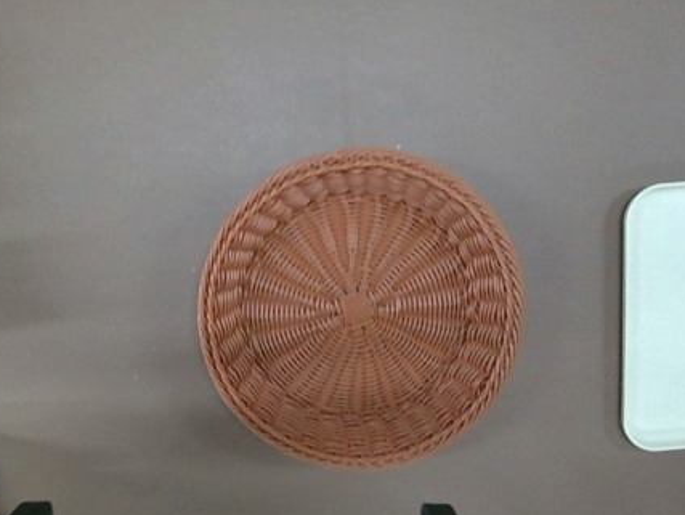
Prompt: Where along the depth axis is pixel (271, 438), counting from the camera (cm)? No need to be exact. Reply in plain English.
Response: In camera coordinates, pixel (271, 438) has a depth of 56 cm.

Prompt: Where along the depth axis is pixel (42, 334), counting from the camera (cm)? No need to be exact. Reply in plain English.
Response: In camera coordinates, pixel (42, 334) has a depth of 59 cm.

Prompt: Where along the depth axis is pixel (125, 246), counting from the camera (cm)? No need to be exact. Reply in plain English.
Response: In camera coordinates, pixel (125, 246) has a depth of 59 cm.

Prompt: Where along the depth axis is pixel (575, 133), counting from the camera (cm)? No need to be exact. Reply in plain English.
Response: In camera coordinates, pixel (575, 133) has a depth of 62 cm.

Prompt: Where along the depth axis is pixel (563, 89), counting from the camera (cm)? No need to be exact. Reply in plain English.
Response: In camera coordinates, pixel (563, 89) has a depth of 61 cm.

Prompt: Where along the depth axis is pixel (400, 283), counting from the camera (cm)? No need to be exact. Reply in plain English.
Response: In camera coordinates, pixel (400, 283) has a depth of 60 cm.

